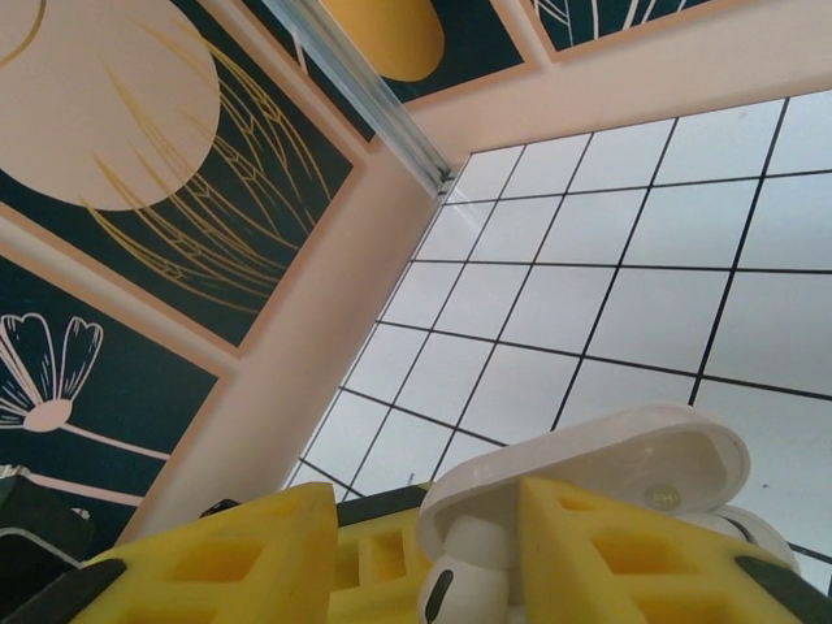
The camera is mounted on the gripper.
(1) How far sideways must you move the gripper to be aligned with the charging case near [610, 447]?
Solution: 0.031 meters right
